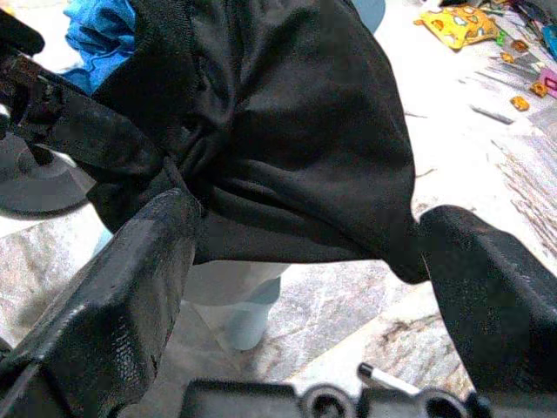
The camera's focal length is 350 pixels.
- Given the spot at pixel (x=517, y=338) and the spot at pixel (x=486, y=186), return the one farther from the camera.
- the spot at pixel (x=486, y=186)
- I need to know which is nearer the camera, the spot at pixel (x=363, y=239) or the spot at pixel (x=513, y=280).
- the spot at pixel (x=513, y=280)
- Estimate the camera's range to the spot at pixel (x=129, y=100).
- 0.210 meters
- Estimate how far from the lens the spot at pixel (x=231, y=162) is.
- 0.238 meters
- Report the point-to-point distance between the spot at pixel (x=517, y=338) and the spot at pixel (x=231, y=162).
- 0.197 meters
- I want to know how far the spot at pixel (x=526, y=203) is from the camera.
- 1.241 meters
